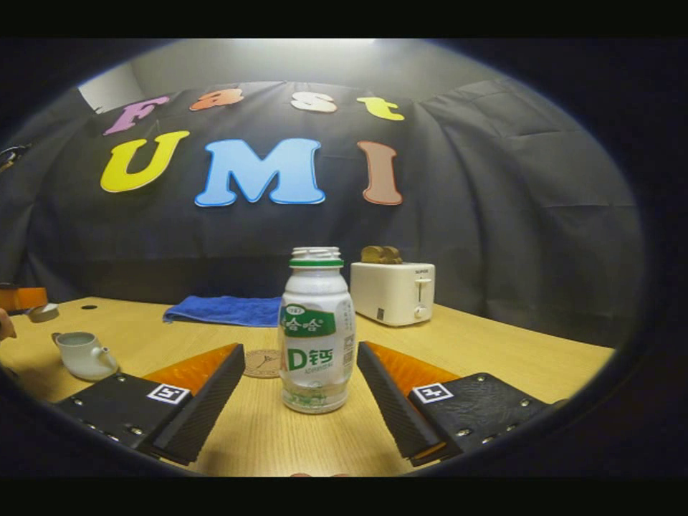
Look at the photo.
Input: Give me the depth of point column 433, row 236. Report lengths in m. Tell me briefly.
Output: The camera is 0.741 metres from point column 433, row 236.
Input: I'd like the distance from the camera to point column 408, row 121. Report lengths in m. Tell me briefly.
Output: About 0.738 metres from the camera.
Input: Who is nearer to the camera, point column 398, row 114 or point column 321, row 422? Tell me briefly.
Output: Pretty sure it's point column 321, row 422.
